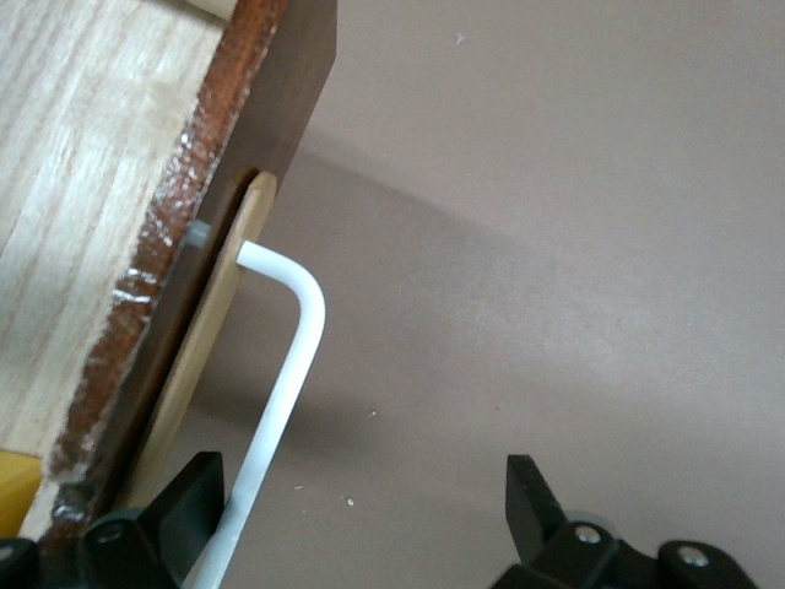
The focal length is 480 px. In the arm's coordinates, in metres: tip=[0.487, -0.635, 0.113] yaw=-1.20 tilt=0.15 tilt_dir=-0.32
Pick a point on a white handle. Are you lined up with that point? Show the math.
White handle: pixel (258, 258)
Going straight down, the gripper lands at: (360, 409)
Error right in the image ~ -0.028 m
Error up in the image ~ 0.073 m
Image right, in the arm's axes = (cos(yaw), sin(yaw)) = (cos(-1.20), sin(-1.20)) = (0.362, -0.932)
Image up, in the arm's axes = (-sin(yaw), cos(yaw)) = (0.932, 0.362)
Move = error right * image right + error up * image up = -0.028 * (0.362, -0.932) + 0.073 * (0.932, 0.362) = (0.058, 0.053) m
Goal = tip + move = (0.487, -0.635) + (0.058, 0.053) = (0.545, -0.582) m
Length of the move = sqrt(0.058**2 + 0.053**2) = 0.079 m
Lined up (within 0.02 m)? 0.079 >= 0.02, so no
